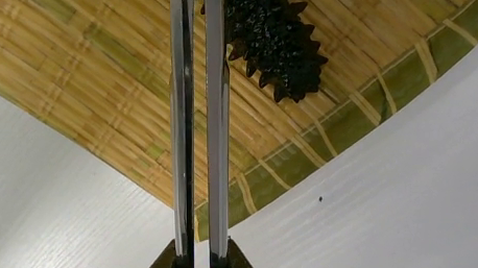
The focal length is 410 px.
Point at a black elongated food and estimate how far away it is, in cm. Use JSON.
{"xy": [266, 32], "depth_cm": 13.8}
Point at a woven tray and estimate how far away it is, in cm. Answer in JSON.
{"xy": [60, 22], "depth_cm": 15.3}
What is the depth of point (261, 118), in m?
0.17
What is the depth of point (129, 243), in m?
0.23
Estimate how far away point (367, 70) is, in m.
0.15
